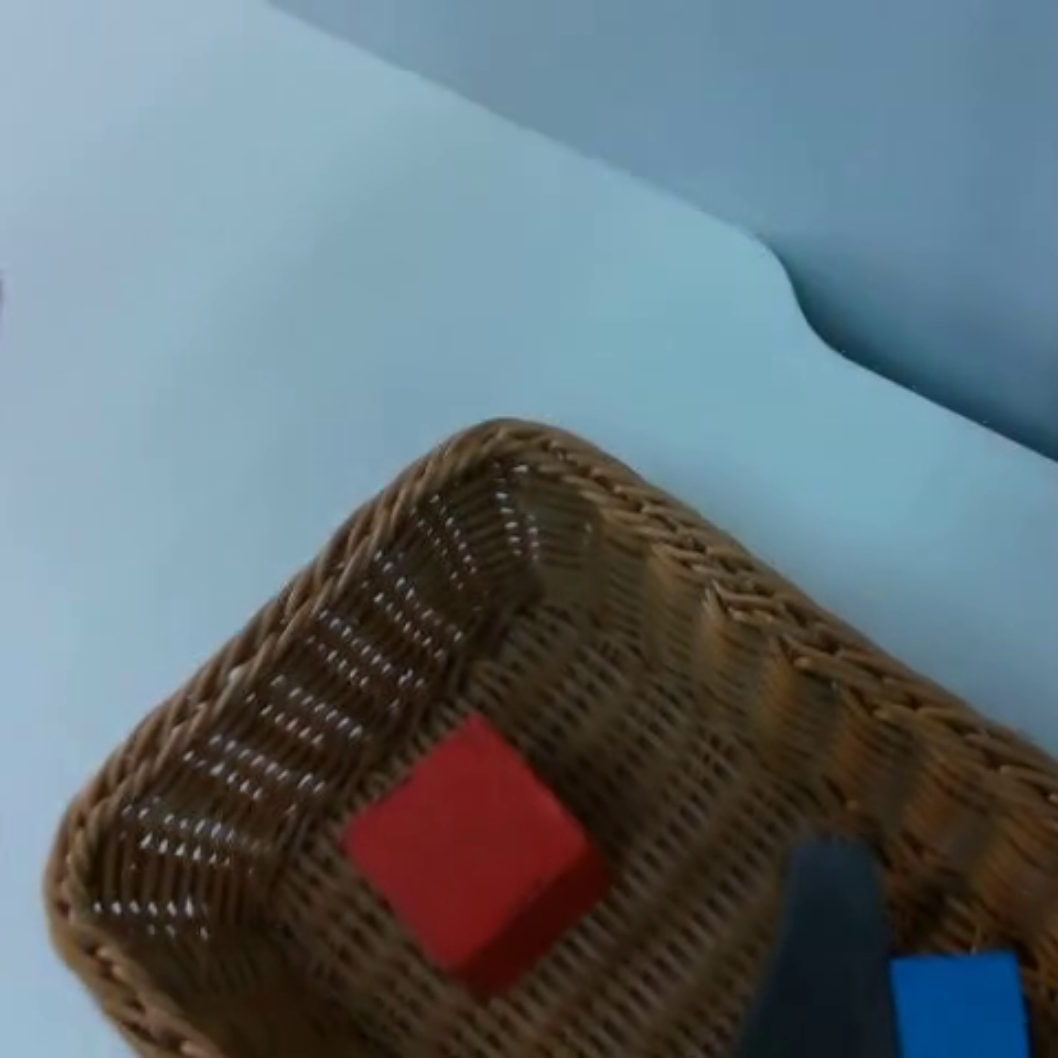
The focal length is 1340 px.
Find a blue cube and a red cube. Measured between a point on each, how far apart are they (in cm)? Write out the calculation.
Blue cube: at (959, 1008), depth ~ 31.7 cm
Red cube: at (470, 847), depth ~ 34.8 cm
Gap across the image ~ 12.4 cm
Depth gap = 34.8 - 31.7 = 3.1 cm
Distance = sqrt(gap across the image**2 + depth gap**2) = sqrt(12.4**2 + 3.1**2) = 12.8 cm
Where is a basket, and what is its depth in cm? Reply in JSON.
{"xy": [660, 554], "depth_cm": 38.2}
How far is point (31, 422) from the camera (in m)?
0.491
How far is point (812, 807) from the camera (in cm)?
39.6
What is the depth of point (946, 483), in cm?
44.4
